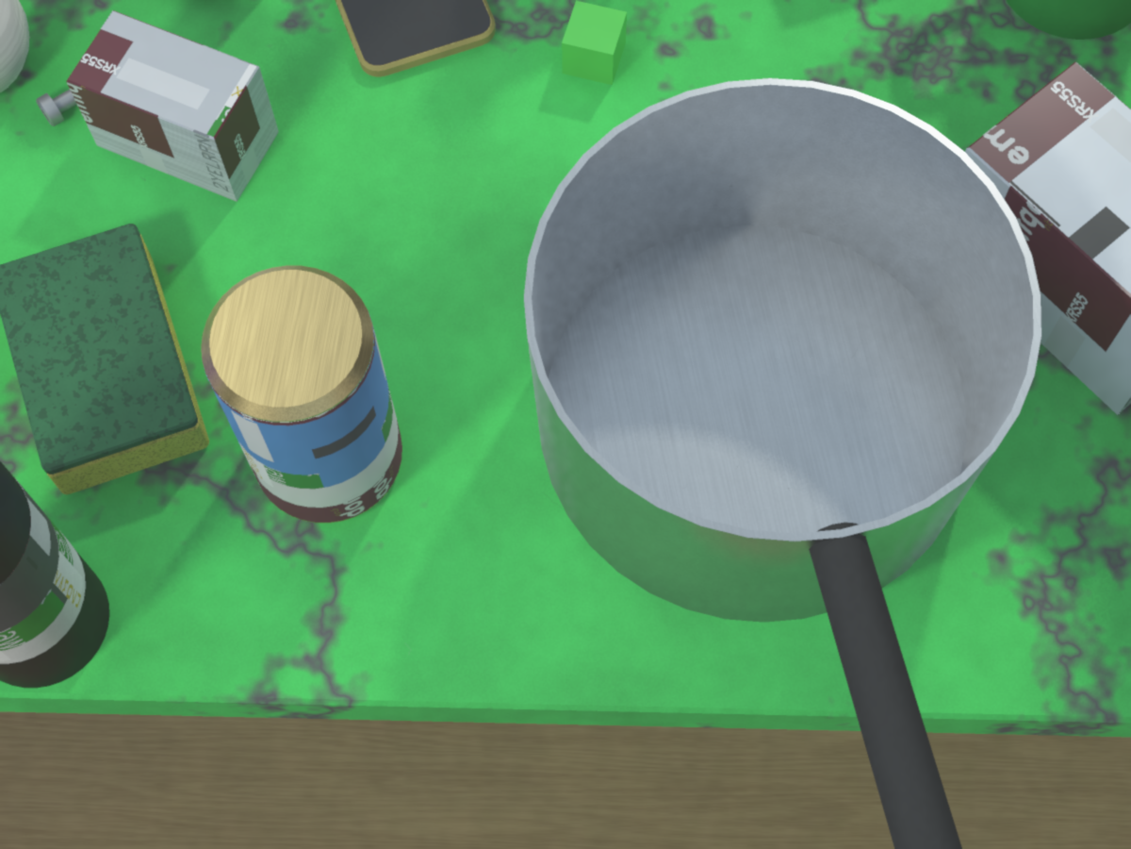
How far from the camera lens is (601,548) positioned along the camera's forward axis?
738 millimetres

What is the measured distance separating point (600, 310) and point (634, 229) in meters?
0.04

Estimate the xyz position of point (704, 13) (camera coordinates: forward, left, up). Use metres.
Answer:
(0.859, -0.069, 0.204)

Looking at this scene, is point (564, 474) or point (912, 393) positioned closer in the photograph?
point (564, 474)

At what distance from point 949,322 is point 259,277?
308mm

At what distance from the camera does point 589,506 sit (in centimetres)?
70.0

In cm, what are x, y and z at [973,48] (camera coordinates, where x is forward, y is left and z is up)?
(84.9, -20.1, 18.5)

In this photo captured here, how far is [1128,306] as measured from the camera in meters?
0.71

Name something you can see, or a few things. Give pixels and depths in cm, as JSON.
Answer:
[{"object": "box", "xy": [174, 105], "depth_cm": 77.5}, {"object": "sponge", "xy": [98, 359], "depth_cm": 75.4}]

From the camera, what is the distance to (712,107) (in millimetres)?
715

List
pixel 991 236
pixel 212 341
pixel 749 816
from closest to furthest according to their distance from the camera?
pixel 212 341
pixel 991 236
pixel 749 816

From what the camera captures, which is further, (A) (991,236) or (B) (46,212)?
(B) (46,212)

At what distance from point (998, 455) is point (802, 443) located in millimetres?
87

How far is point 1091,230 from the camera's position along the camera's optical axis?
0.72 meters

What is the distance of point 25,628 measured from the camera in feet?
2.19

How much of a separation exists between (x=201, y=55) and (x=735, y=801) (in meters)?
0.81

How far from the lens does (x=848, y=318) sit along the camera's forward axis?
0.79 metres

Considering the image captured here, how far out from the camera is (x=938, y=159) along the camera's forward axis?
27.76 inches
